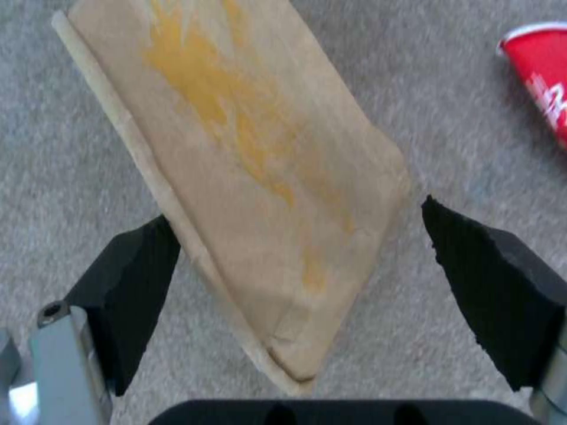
In the real scene, the surface at (137, 335) and the surface at (511, 110) are separated by 247 mm, point to point.
distance from the surface at (474, 144) to the surface at (534, 148) is roughly 41 mm
Measured from the camera, the surface at (137, 335) is 84 mm away.
The surface at (511, 110) lies at roughly 201 mm from the camera.
The distance from the camera to the surface at (381, 389) is 183 mm.
